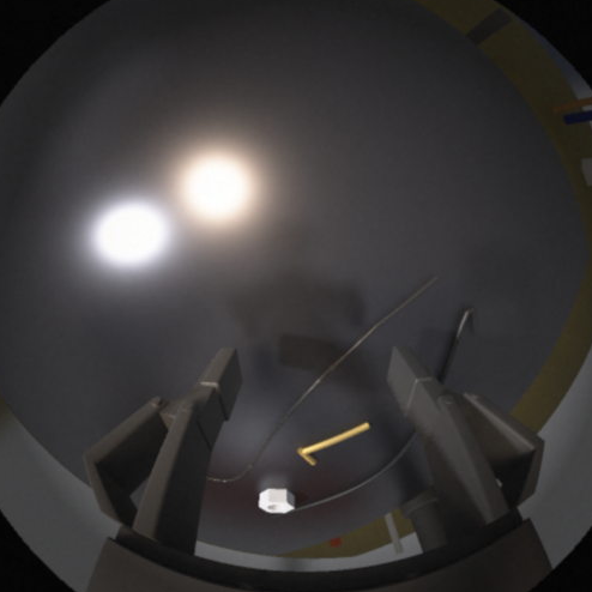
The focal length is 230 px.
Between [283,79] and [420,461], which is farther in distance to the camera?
[420,461]

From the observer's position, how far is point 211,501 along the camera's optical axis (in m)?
0.221

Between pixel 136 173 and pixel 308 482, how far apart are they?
34.6 centimetres

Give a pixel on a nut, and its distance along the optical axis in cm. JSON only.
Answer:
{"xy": [277, 499], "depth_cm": 19.2}

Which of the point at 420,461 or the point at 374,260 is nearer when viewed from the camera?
the point at 374,260

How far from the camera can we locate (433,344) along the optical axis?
15.8cm

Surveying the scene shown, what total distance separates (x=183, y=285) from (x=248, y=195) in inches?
2.84

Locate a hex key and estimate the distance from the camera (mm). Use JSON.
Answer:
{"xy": [330, 441], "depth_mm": 176}

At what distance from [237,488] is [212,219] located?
0.301 metres

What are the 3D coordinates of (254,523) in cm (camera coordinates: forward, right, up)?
(24.7, -7.7, -39.6)

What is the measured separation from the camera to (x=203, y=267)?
0.450 feet

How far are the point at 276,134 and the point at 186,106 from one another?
73 millimetres

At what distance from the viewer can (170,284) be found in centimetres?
13.9

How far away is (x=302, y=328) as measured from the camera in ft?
0.493

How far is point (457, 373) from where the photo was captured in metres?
0.169

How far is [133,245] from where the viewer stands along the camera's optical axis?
0.130 meters

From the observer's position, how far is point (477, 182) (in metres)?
0.124

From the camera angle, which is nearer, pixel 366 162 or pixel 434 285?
pixel 366 162

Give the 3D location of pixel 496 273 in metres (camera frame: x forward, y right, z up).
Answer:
(0.144, 0.178, 0.023)
